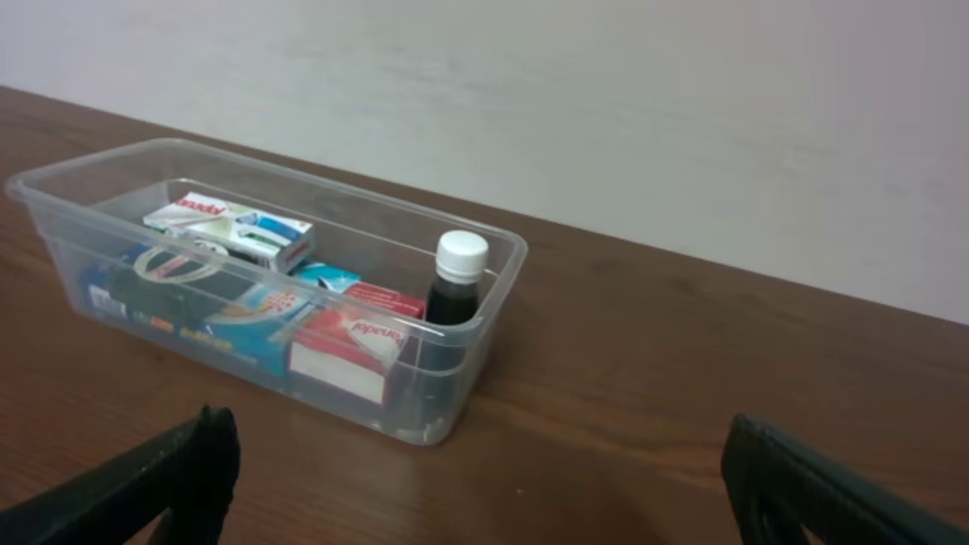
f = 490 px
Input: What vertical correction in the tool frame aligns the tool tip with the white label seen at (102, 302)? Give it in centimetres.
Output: Down 8.8 cm
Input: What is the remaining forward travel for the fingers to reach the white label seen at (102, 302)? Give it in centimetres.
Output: 22.2 cm
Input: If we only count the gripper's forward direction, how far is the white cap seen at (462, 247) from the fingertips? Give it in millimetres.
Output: 190 mm
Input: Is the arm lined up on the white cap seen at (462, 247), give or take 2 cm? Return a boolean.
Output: False
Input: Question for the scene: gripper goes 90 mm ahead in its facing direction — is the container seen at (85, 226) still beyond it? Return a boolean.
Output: True
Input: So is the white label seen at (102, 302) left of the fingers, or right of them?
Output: Left
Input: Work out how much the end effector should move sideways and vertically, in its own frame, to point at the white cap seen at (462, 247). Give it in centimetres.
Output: Left 1.1 cm, down 3.4 cm
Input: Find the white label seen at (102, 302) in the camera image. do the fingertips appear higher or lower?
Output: Lower
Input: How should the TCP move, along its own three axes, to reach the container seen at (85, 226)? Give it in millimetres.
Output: Left 244 mm, down 28 mm, forward 209 mm
